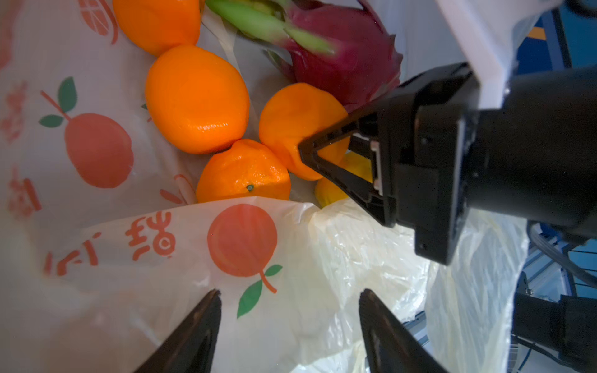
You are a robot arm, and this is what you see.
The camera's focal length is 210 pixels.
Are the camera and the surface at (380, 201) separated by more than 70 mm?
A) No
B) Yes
B
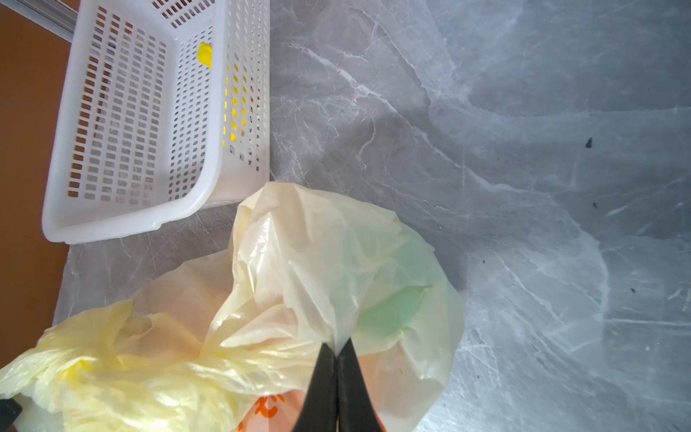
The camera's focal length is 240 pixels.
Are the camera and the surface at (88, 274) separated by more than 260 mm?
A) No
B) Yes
B
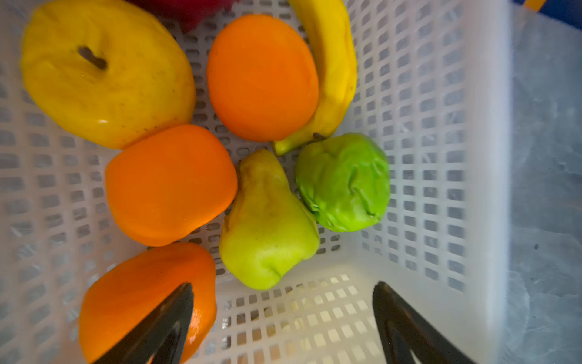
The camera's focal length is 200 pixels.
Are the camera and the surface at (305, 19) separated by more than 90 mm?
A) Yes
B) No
A
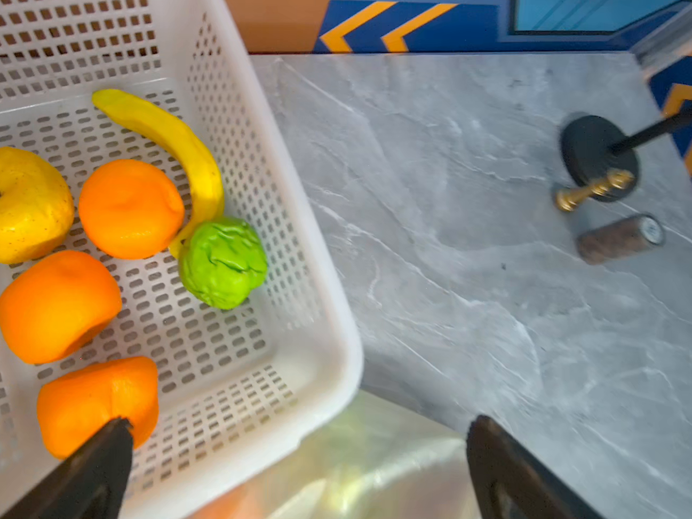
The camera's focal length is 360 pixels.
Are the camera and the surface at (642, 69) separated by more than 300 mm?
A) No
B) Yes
B
